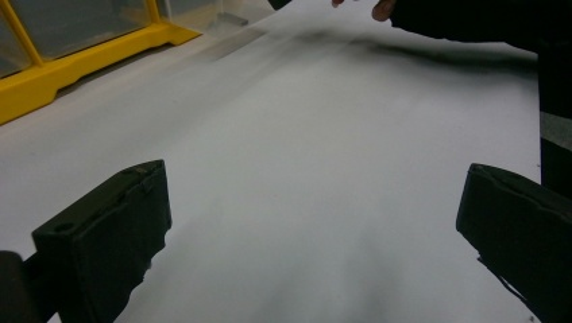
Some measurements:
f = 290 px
(1) From where the camera is, is the point at x=536, y=152 the more distant one compared to the point at x=498, y=195?
Solution: Yes
(2) Give me the depth of the point at x=395, y=14.
Solution: Approximately 30.5 cm
(3) How far away does the point at x=370, y=137 sit from the point where this was shot?
Solution: Approximately 21.9 cm
(4) Check if the point at x=66, y=85 is closer to camera than the point at x=313, y=168.
Solution: No
(5) If you measured straight from the point at x=498, y=195 to the point at x=536, y=152 with a ruler, what would you get?
Solution: Approximately 19.6 cm
(6) Give the 3D distance separating the point at x=395, y=14 and the point at x=66, y=85.
Solution: Approximately 32.0 cm
